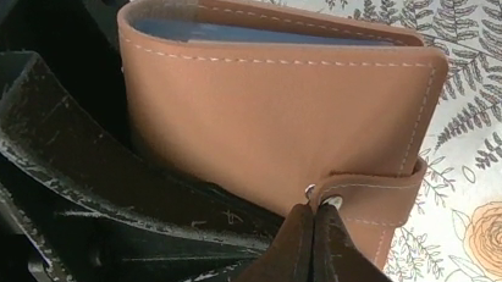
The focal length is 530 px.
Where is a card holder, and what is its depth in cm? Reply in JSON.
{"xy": [291, 120], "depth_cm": 12.4}
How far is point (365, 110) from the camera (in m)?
0.123
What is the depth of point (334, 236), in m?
0.114
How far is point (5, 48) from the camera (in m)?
0.117
